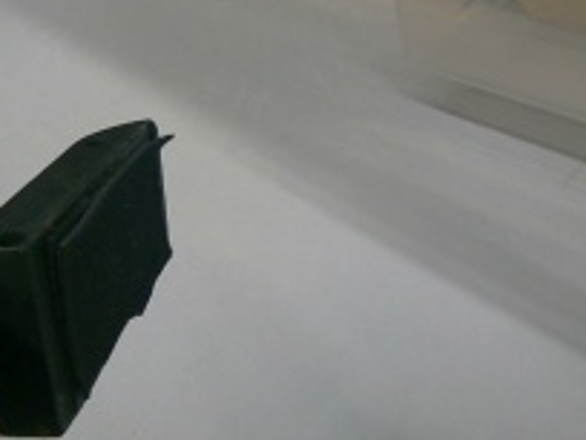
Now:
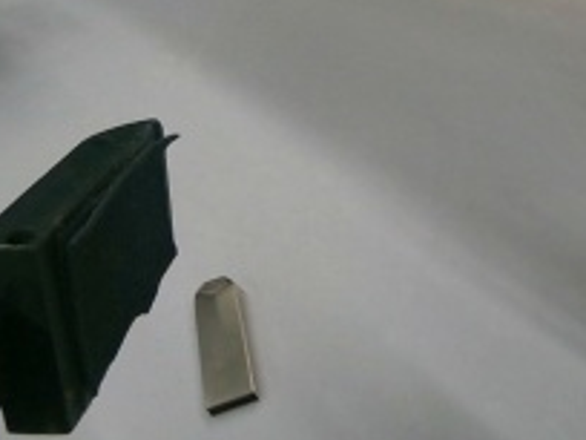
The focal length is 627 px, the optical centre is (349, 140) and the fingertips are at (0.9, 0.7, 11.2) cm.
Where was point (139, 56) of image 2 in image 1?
[18, 37]
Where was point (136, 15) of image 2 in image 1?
[18, 6]
